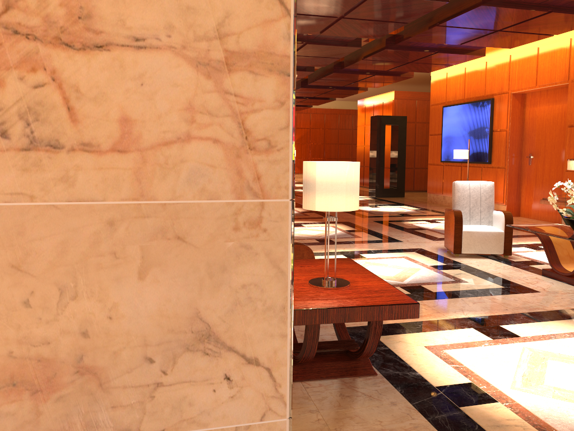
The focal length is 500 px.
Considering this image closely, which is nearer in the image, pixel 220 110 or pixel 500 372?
pixel 220 110

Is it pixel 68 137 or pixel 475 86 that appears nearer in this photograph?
pixel 68 137

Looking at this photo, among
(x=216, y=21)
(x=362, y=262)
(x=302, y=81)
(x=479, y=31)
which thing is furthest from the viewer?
(x=302, y=81)

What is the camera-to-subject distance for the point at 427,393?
2750mm

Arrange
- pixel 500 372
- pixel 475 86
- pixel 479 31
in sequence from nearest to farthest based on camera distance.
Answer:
pixel 500 372
pixel 479 31
pixel 475 86

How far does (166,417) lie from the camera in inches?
49.9

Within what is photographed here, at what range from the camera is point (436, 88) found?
43.6 feet

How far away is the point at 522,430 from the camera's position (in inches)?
94.0

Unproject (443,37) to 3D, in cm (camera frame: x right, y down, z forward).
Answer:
(262, -265, 832)

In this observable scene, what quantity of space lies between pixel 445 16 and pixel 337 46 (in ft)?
7.40

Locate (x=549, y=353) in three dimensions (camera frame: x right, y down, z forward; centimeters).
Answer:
(176, 106, 332)

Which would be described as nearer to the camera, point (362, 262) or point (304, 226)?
point (362, 262)

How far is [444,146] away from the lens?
42.2ft

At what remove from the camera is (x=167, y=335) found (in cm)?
125

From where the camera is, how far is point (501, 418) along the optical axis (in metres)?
2.49

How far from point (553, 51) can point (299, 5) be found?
18.2 ft

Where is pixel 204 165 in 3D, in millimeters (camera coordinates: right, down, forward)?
(-205, -74, 1238)

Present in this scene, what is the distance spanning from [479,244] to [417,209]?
5.68 meters

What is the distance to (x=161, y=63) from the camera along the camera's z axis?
1192mm

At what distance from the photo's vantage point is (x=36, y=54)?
3.69ft

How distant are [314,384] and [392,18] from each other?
5.83 metres

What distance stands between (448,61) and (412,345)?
840cm

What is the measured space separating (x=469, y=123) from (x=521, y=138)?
1426mm
